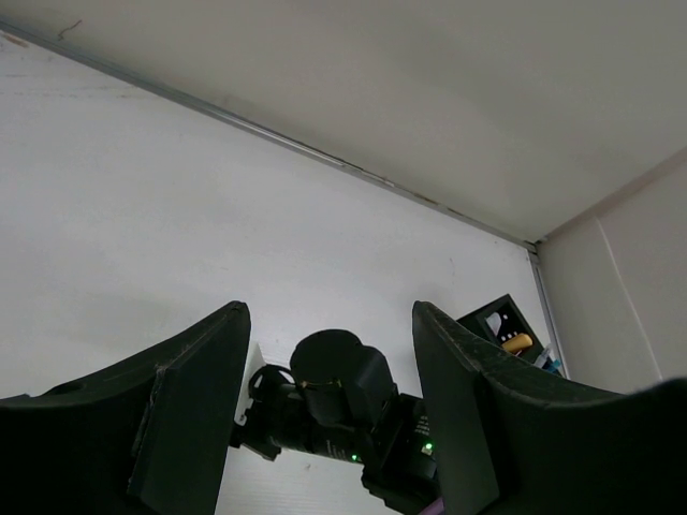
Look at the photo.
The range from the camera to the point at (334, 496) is 50.8 cm.
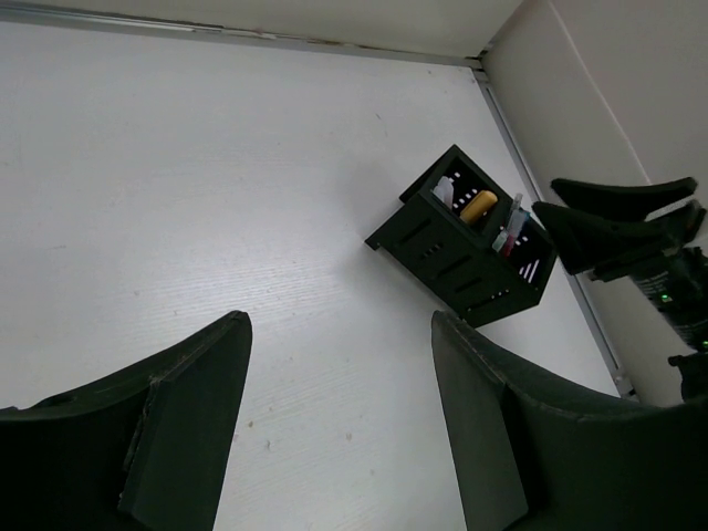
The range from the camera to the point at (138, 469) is 7.3 cm.
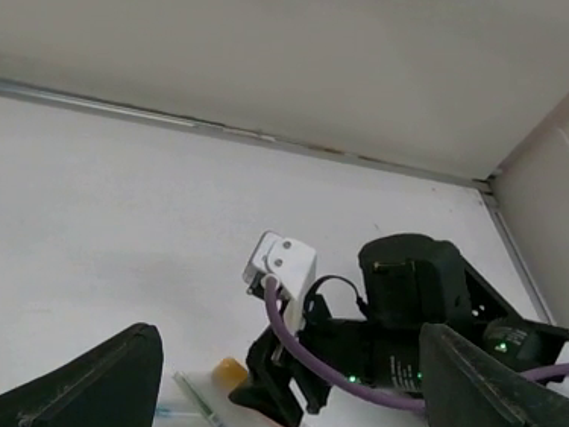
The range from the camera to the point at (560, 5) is 80.1 cm.
